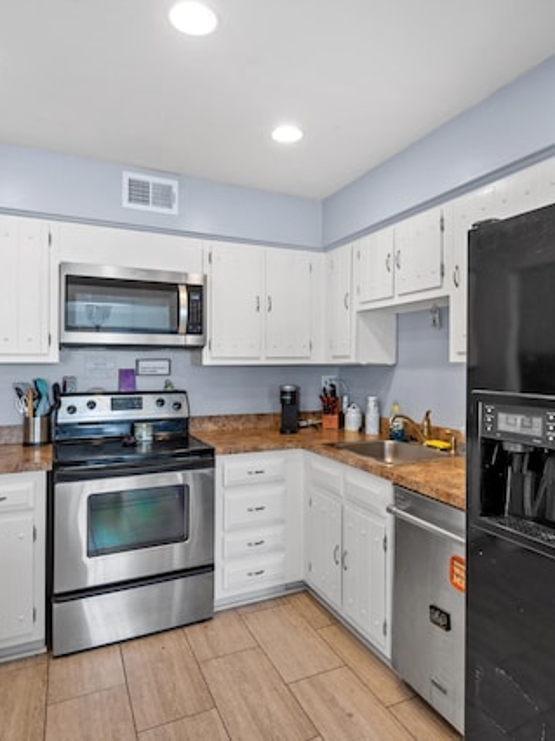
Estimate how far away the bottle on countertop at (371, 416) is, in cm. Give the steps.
Edges: (372, 396), (372, 436)
True size ≈ 27.8 cm
Size in pixels = 436 − 396 = 40 px
Focal length ≈ 480 px
Depth = focal length × true size ÷ size in pixels = 480 × 27.8 ÷ 40 = 333.6 cm
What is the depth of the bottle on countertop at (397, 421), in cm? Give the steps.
Edges: (397, 403), (397, 440)
True size ≈ 24.0 cm
Size in pixels = 440 − 403 = 37 px
Depth = focal length × true size ÷ size in pixels = 480 × 24.0 ÷ 37 = 311.4 cm
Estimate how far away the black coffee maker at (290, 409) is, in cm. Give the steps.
Edges: (289, 384), (289, 434)
True size ≈ 34.5 cm
Size in pixels = 434 − 384 = 50 px
Depth = focal length × true size ÷ size in pixels = 480 × 34.5 ÷ 50 = 331.2 cm
